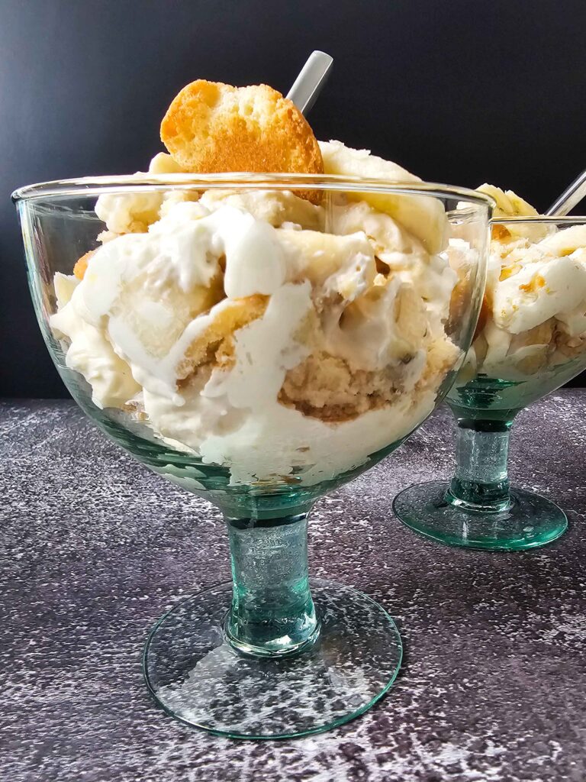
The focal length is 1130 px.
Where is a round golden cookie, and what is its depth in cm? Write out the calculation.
Position in the image: (239, 130)
Edges: (164, 118), (317, 144)
Size in pixels = √((317 − 164)² + (144 − 118)²) = 155 px
Physical size ≈ 3.8 cm
Distance = focal length × physical size / size in pixels = 1130 × 3.8 / 155 = 27.7 cm
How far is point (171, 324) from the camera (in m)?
0.249
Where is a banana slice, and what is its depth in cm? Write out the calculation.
Position in the image: (391, 204)
Edges: (320, 141), (445, 237)
Size in pixels = √((445 − 320)² + (237 − 141)²) = 158 px
Physical size ≈ 3.8 cm
Distance = focal length × physical size / size in pixels = 1130 × 3.8 / 158 = 27.2 cm
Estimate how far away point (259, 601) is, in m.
0.325
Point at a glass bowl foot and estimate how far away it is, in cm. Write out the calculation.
Position in the image: (265, 681)
Edges: (145, 676), (398, 660)
Size in pixels = √((398 − 145)² + (676 − 660)²) = 254 px
Physical size ≈ 7.0 cm
Distance = focal length × physical size / size in pixels = 1130 × 7.0 / 254 = 31.1 cm
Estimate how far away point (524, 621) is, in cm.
33.1
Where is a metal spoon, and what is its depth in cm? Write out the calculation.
Position in the image: (310, 80)
Edges: (297, 108), (324, 52)
Size in pixels = √((324 − 297)² + (108 − 52)²) = 62 px
Physical size ≈ 1.8 cm
Distance = focal length × physical size / size in pixels = 1130 × 1.8 / 62 = 32.8 cm
